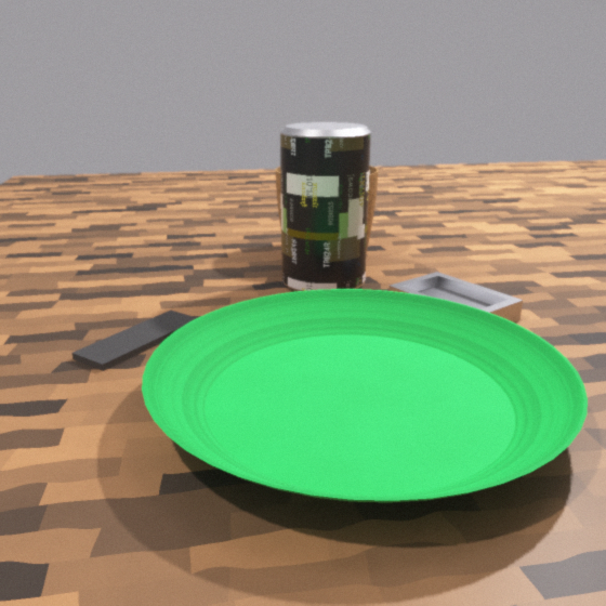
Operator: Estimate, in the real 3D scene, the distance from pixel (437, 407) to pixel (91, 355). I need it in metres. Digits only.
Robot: 0.200
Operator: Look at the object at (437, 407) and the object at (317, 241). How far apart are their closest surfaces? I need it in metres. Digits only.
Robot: 0.044
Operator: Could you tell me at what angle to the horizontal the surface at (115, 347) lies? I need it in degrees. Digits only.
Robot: 0
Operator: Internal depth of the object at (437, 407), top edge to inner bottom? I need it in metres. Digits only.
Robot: 0.021
